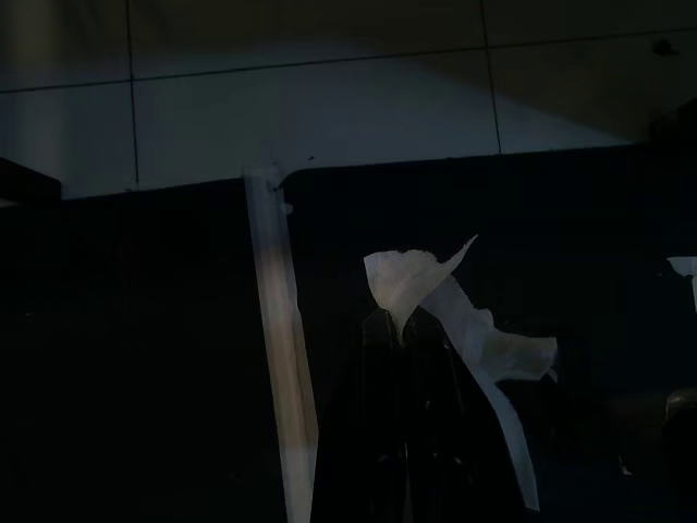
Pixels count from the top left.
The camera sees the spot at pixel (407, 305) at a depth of 10 centimeters.
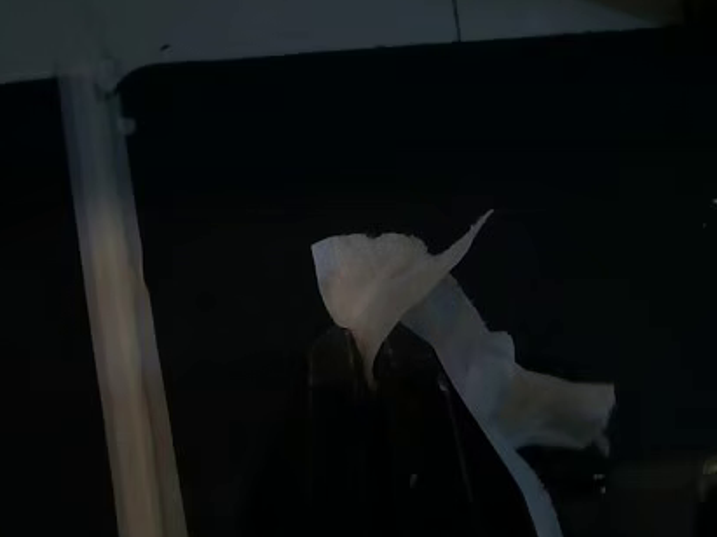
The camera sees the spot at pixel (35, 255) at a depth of 67 centimeters.
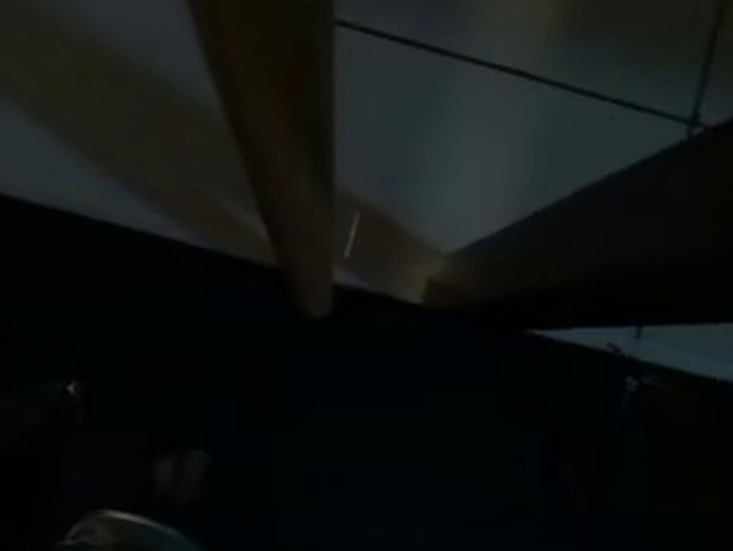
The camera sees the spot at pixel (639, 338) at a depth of 68 centimeters.
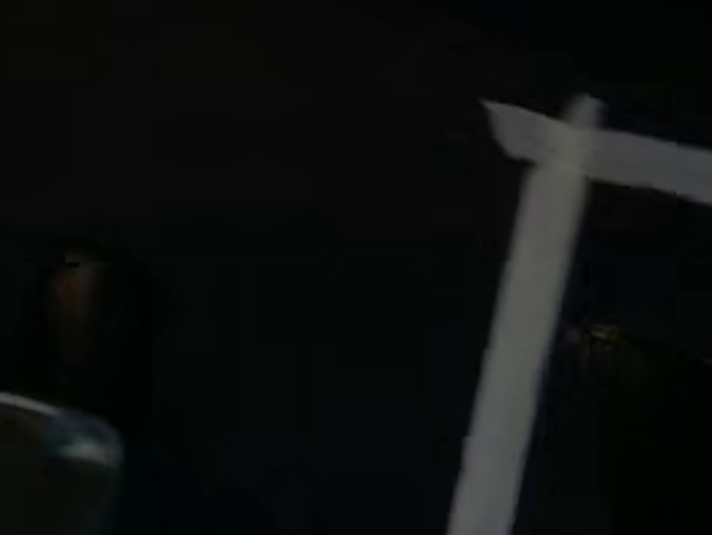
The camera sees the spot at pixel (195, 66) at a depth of 67 centimeters.
